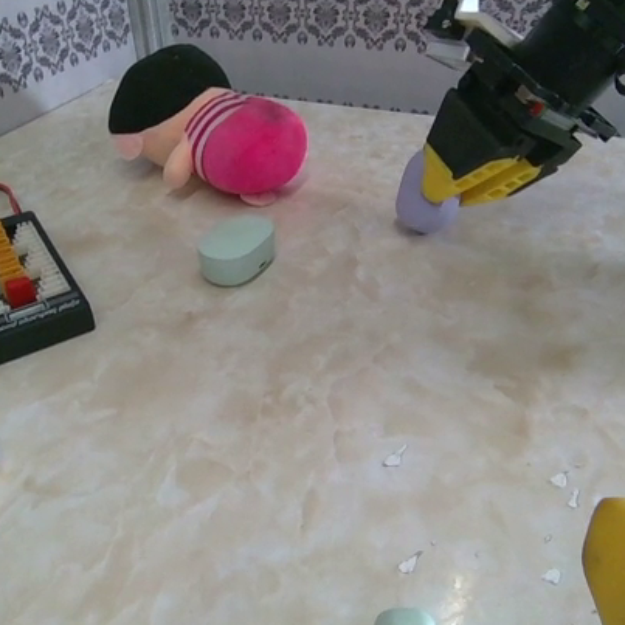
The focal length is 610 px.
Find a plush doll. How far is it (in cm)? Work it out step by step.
Pixel: (179, 117)
Endpoints: (170, 187), (232, 92)
Size in pixels = √((232 − 170)² + (187 − 92)²) = 113 px
Physical size ≈ 9.0 cm
Distance from the camera = focal length × physical size / size in pixels = 610 × 9.0 / 113 = 48.6 cm
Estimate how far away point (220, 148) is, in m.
0.46
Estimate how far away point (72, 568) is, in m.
0.25
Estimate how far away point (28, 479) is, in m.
0.28
